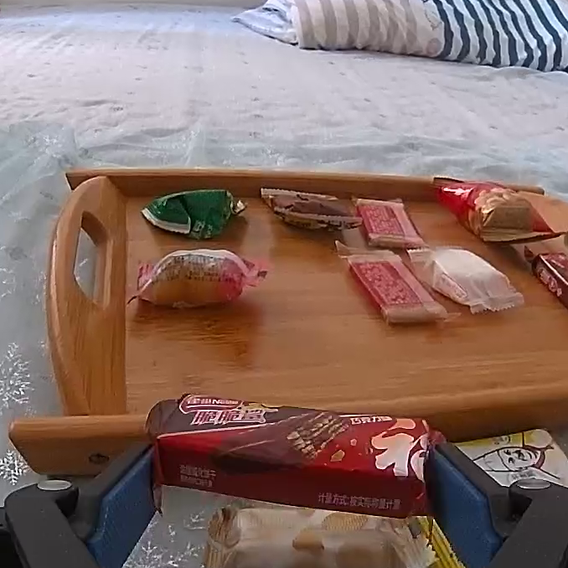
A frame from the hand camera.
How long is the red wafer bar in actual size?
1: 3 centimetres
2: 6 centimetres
2
